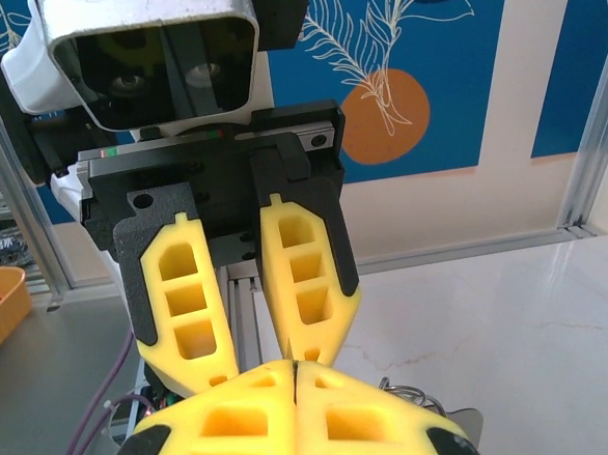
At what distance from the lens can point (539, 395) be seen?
1.619 ft

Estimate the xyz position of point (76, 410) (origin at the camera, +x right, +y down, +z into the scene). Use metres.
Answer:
(-0.292, 0.235, 0.505)

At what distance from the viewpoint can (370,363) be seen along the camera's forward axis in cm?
54.9

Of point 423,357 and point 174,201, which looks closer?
point 174,201

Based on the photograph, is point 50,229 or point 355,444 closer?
point 355,444

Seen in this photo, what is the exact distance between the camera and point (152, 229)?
0.12 m

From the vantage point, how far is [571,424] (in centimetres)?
46.0

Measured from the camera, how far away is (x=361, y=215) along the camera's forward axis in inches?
30.74

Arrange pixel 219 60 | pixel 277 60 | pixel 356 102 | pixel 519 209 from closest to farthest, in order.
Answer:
pixel 219 60 < pixel 277 60 < pixel 356 102 < pixel 519 209

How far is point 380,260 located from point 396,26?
40.6 centimetres

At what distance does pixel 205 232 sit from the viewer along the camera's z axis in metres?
0.16

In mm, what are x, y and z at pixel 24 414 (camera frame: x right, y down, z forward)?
(-359, 240, 503)

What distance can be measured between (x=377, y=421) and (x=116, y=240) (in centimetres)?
9.0

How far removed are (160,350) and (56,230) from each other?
27.16 inches

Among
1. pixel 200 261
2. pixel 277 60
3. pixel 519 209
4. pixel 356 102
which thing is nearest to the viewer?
pixel 200 261

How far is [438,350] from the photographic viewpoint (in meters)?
0.56

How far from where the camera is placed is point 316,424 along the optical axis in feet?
0.21

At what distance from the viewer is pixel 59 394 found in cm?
52.7

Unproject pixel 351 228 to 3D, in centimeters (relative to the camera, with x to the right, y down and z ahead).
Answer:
(9.1, 0.2, 79.2)

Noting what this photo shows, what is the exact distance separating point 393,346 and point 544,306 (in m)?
0.25

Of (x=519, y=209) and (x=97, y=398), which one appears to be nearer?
(x=97, y=398)

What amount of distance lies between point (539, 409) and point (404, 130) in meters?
0.46

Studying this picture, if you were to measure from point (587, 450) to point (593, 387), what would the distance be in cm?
9.3
